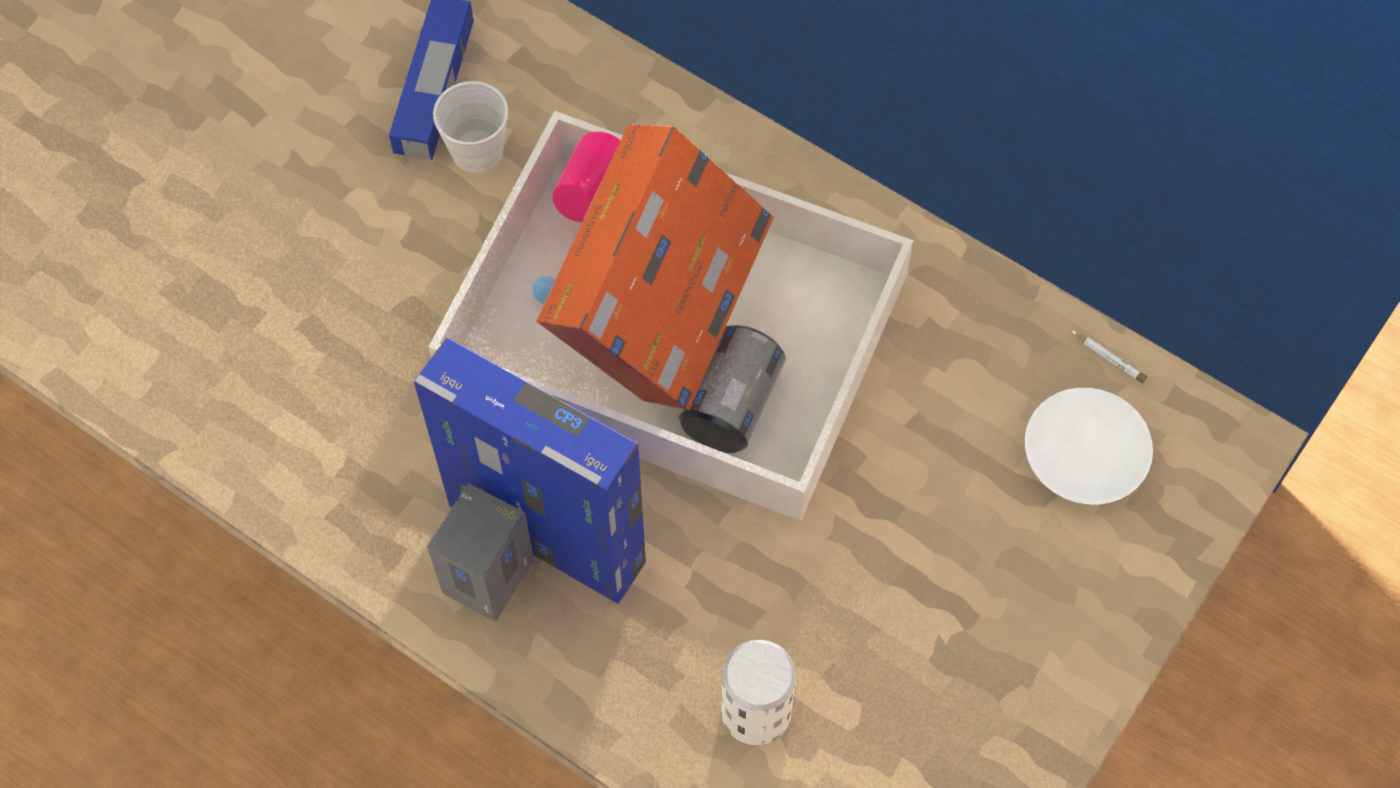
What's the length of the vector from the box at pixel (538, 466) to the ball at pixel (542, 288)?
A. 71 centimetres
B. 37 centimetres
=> B
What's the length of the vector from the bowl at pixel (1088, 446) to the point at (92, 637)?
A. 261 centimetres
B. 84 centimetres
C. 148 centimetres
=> C
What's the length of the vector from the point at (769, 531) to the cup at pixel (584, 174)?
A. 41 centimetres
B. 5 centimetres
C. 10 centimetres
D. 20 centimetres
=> A
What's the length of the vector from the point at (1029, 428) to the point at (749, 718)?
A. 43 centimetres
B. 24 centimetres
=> A
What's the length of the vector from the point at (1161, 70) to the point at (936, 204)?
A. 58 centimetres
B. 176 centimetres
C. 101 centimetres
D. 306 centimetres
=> A
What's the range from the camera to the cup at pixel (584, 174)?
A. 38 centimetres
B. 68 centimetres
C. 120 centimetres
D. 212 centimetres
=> D
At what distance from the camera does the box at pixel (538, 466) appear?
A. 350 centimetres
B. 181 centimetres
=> B
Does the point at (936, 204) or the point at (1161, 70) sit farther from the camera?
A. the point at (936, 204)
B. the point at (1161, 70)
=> A
